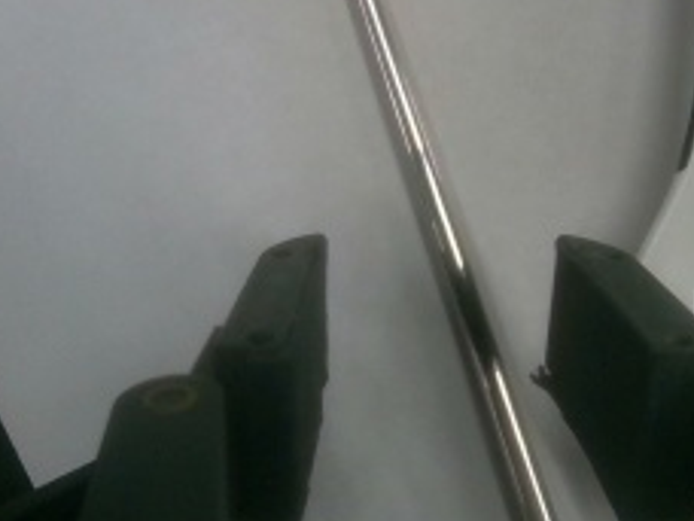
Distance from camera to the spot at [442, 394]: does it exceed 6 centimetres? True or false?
true

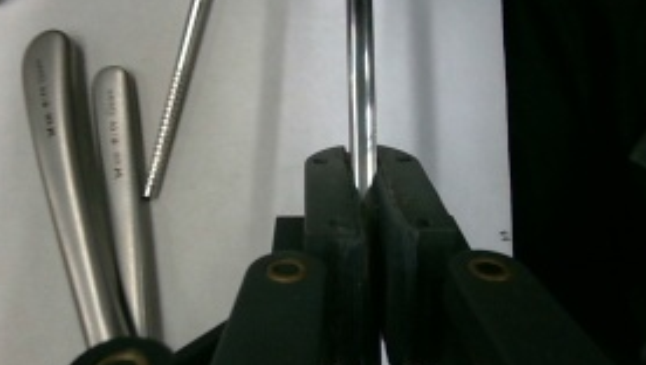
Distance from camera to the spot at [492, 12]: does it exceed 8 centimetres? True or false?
true

